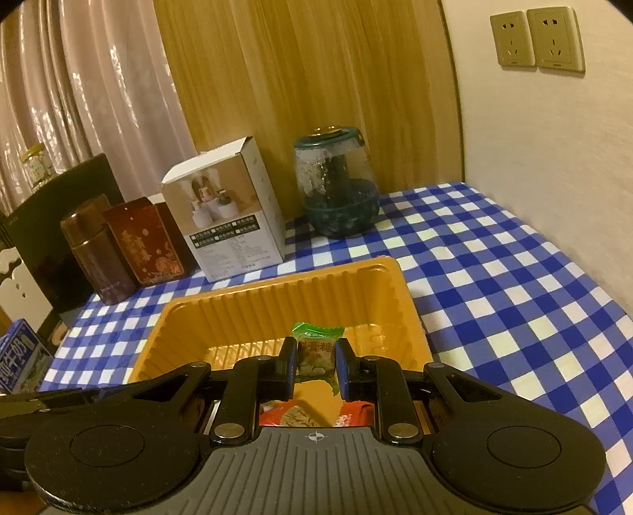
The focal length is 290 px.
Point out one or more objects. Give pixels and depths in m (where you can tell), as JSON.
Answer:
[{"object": "blue milk carton", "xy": [22, 361]}, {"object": "green-ended candy packet", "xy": [315, 353], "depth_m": 0.132}]

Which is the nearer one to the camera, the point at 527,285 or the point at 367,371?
the point at 367,371

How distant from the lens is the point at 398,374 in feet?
0.271

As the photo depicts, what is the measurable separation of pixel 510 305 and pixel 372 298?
0.163m

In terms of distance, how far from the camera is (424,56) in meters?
0.411

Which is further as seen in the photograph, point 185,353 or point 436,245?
point 436,245

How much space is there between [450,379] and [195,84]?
546 mm

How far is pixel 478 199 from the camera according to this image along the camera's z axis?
18.89 inches

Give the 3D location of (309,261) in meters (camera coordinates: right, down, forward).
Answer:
(-0.010, -0.018, 0.444)

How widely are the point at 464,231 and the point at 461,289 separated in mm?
134

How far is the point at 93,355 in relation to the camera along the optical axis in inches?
14.64

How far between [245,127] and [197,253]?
0.765ft

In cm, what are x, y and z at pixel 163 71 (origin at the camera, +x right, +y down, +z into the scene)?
(-70.3, -93.6, 99.5)

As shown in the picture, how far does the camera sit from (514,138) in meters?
0.356

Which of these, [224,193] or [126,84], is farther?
[126,84]

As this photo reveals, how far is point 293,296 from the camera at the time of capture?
0.310 m

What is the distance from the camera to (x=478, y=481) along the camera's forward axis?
0.124 ft

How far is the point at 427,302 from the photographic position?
0.323 m
